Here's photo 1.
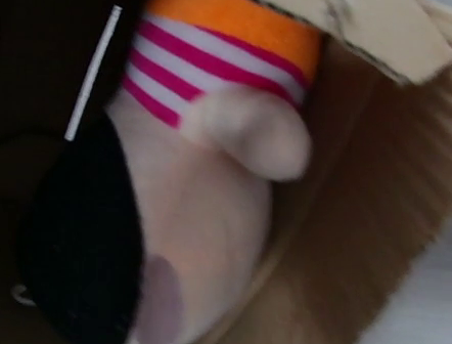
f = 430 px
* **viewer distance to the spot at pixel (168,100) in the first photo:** 135mm
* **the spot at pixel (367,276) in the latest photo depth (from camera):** 119mm
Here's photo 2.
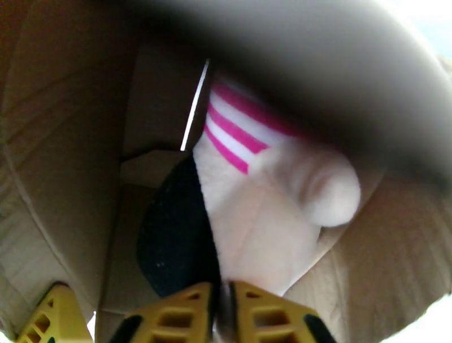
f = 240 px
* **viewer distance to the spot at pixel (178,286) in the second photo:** 99mm
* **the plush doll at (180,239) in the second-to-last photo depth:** 131mm
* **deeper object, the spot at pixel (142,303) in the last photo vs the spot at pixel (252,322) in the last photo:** The spot at pixel (142,303) in the last photo
